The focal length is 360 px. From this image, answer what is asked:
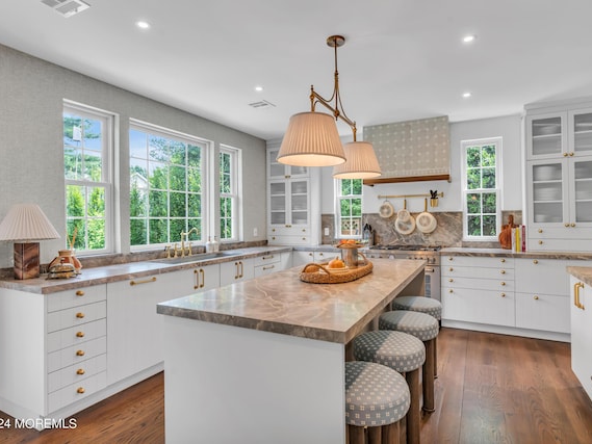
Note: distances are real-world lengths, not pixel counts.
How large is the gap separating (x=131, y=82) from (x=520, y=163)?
439cm

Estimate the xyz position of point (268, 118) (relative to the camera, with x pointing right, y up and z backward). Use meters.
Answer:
(-0.33, 1.27, -4.39)

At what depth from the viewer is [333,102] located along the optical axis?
3.85 metres

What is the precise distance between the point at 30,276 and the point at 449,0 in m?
3.25

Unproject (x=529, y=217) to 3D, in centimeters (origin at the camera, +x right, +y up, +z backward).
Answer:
(259, 5, -391)

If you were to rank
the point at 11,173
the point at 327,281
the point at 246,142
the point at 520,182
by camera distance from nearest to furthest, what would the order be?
the point at 327,281 < the point at 11,173 < the point at 520,182 < the point at 246,142

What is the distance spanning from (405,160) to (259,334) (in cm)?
373

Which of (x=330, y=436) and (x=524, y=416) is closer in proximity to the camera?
(x=330, y=436)

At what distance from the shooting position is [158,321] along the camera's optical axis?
3.09 metres

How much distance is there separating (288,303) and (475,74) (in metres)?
2.77

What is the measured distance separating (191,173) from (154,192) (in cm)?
63

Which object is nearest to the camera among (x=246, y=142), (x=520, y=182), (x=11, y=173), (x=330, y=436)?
(x=330, y=436)

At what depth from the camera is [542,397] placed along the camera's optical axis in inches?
99.3

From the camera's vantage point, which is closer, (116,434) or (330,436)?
(330,436)

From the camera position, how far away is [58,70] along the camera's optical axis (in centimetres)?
291

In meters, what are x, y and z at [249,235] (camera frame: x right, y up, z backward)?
(-0.68, -0.20, -5.26)

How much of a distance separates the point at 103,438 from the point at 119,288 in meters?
0.99

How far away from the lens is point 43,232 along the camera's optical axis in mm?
2445

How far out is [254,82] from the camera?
3.29 meters

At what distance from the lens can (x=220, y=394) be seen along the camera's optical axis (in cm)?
148

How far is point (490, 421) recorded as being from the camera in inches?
88.4

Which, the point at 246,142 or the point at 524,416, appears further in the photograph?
the point at 246,142

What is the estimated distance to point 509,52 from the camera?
2.70 m
